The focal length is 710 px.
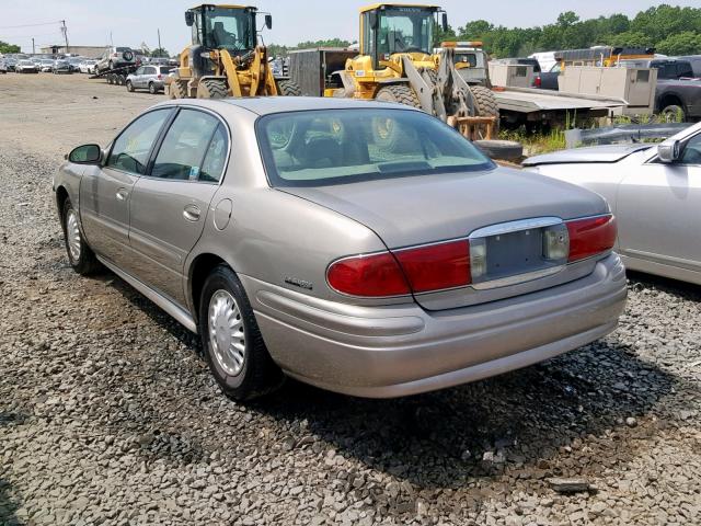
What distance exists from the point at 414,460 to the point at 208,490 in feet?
2.96

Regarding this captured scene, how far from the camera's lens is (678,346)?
439 centimetres

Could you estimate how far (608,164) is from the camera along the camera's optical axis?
5.71 meters

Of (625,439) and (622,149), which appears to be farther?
(622,149)

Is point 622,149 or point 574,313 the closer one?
point 574,313

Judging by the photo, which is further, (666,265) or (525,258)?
(666,265)

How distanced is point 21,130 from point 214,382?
63.3 feet

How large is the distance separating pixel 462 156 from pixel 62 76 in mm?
61480

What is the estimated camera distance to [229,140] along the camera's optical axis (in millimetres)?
3787

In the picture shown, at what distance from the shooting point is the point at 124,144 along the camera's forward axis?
5047mm

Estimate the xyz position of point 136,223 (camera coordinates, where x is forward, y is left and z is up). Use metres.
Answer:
(4.44, 1.34, 0.25)

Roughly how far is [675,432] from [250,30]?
680 inches

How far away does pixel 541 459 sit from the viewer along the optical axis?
3.16 metres

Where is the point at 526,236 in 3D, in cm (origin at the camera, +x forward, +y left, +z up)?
(318, -79, 12)

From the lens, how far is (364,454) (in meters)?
3.24

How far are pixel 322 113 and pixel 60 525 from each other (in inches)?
97.1

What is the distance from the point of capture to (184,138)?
4.31 metres

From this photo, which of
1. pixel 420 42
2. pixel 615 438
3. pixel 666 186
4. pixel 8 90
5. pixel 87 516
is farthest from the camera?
pixel 8 90

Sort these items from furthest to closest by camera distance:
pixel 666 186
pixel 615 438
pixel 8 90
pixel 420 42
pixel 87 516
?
pixel 8 90, pixel 420 42, pixel 666 186, pixel 615 438, pixel 87 516

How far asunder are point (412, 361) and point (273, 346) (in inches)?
28.3

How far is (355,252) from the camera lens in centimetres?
287

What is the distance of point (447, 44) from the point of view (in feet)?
48.7

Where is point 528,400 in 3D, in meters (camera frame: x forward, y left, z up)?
(3.70, -0.93, -0.72)
